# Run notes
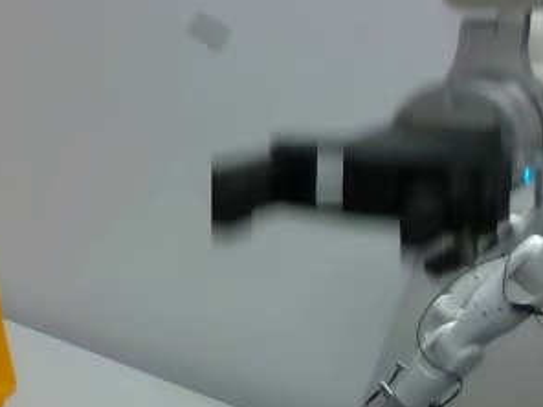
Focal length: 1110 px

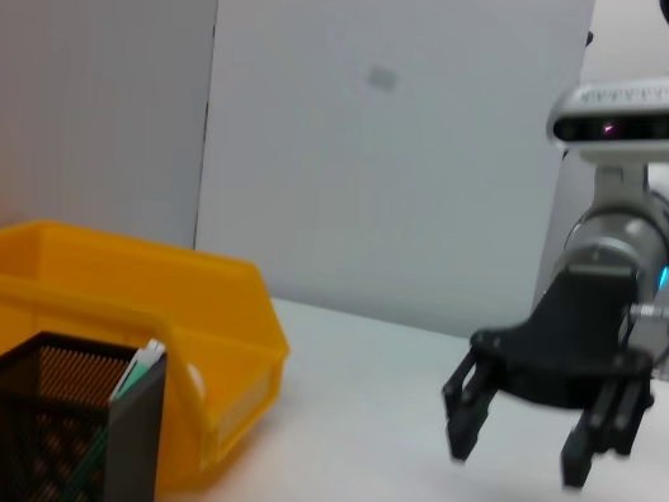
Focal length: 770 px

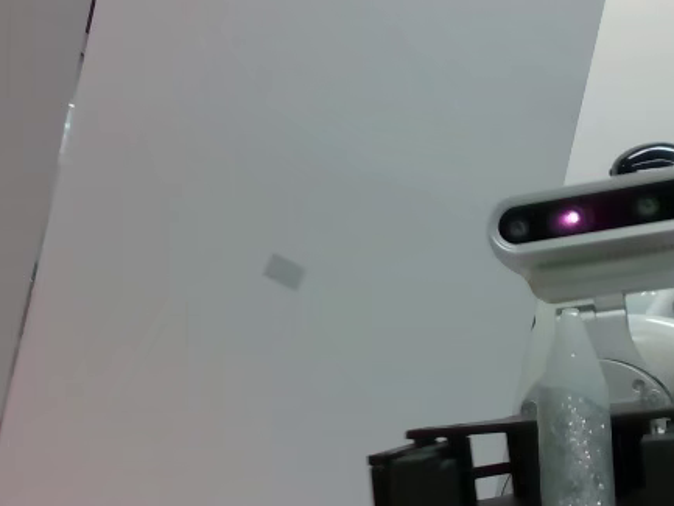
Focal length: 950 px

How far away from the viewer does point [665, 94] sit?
2308 mm
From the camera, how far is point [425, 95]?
757 mm
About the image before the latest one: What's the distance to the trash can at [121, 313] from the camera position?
445 mm
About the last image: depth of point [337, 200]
759 mm
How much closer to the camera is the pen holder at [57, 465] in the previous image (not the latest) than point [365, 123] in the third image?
408 mm
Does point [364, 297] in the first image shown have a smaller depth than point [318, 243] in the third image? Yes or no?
no
